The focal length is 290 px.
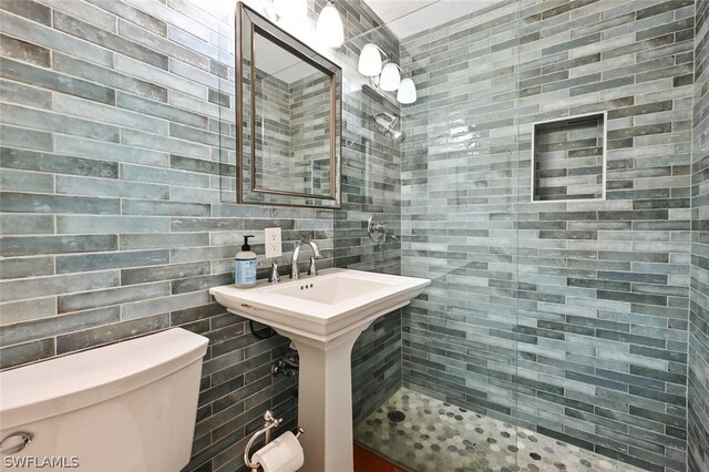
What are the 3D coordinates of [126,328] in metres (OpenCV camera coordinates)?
(-0.70, 0.29, 0.89)

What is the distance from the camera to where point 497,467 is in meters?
1.47

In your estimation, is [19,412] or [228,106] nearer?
[19,412]

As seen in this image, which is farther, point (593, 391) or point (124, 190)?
point (593, 391)

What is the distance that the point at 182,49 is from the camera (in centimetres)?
102

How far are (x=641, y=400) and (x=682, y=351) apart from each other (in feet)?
1.06

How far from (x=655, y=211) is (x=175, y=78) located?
2259 mm

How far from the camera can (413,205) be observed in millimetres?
1831

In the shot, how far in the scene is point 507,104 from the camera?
5.20ft

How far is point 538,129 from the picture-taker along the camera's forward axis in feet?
5.98

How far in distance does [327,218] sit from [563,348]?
5.18ft

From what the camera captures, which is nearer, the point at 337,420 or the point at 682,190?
the point at 337,420

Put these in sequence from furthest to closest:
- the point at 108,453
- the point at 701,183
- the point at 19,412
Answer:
the point at 701,183, the point at 108,453, the point at 19,412

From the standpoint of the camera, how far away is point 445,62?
1.72 m

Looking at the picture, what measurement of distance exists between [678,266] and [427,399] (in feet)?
4.92

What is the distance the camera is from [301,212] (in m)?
1.47

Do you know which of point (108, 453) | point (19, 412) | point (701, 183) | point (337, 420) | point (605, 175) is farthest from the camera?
point (605, 175)

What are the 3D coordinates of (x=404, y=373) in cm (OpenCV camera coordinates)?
(32, 88, 185)

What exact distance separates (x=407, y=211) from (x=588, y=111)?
1.14m

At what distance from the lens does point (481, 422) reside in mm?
1679

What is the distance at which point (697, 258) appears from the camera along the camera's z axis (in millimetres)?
1353

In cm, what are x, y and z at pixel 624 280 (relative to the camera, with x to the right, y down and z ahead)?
(146, 24, 156)

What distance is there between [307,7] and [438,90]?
2.75 feet
